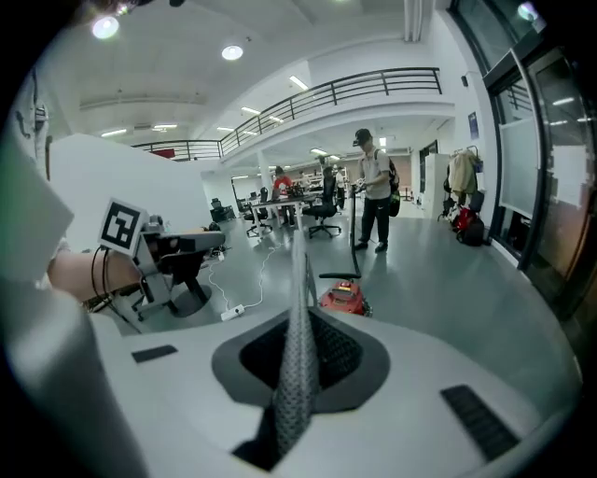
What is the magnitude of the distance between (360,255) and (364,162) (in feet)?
4.06

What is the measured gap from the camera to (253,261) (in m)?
2.16

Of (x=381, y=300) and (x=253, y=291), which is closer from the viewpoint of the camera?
(x=381, y=300)

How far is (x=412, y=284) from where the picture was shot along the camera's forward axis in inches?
46.18

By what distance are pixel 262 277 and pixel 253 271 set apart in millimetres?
257

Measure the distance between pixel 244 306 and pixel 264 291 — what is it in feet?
0.88

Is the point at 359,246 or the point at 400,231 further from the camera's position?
the point at 400,231

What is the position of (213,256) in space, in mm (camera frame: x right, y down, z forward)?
(-1816, 406, 2566)

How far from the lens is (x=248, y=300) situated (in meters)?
1.37

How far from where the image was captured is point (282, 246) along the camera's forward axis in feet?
8.39

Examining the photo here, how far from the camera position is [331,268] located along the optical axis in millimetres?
1696

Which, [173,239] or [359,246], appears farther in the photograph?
[359,246]

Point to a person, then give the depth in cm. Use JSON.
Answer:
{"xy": [375, 188], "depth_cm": 157.7}

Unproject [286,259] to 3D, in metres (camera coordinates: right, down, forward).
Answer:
(-0.235, 0.344, 2.099)

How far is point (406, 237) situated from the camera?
6.962 feet

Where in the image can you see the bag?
(298, 365)

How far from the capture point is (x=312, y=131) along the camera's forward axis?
3323mm

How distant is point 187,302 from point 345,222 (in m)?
3.39

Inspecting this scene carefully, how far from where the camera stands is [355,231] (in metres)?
2.71
